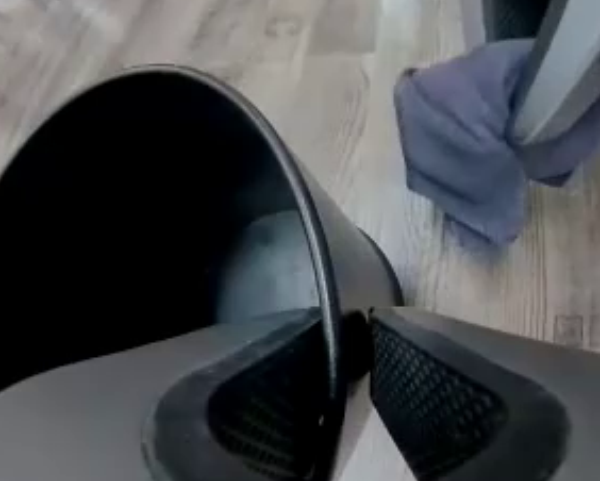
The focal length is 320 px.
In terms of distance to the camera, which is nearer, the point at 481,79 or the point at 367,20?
the point at 481,79

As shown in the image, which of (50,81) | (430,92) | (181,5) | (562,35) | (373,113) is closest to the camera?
(562,35)

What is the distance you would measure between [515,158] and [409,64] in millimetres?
290

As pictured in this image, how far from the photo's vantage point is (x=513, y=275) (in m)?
0.272

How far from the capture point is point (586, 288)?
244 millimetres

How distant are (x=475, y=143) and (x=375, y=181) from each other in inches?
8.28

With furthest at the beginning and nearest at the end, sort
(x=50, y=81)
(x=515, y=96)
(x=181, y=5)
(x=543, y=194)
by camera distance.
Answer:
(x=50, y=81) → (x=181, y=5) → (x=543, y=194) → (x=515, y=96)

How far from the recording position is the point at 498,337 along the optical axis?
8.3cm

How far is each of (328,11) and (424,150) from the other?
398mm

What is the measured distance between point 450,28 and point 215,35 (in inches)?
15.34

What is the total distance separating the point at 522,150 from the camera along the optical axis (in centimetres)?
12.2

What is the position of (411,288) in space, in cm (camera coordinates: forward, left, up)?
(30.5, -10.6, -4.9)

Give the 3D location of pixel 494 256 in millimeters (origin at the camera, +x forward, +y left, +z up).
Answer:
(281, -185, -23)

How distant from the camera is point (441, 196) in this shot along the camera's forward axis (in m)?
0.165

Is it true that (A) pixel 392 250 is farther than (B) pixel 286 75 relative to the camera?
No

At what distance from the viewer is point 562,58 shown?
0.077 meters

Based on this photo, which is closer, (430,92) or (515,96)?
(515,96)

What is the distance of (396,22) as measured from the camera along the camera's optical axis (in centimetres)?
36.2

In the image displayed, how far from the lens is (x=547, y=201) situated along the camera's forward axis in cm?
26.8

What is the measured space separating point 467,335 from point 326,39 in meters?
0.439

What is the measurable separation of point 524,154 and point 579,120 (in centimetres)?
3.6

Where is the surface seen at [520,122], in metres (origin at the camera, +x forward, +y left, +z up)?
(0.107, -0.091, 0.045)

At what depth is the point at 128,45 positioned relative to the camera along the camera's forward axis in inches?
22.24
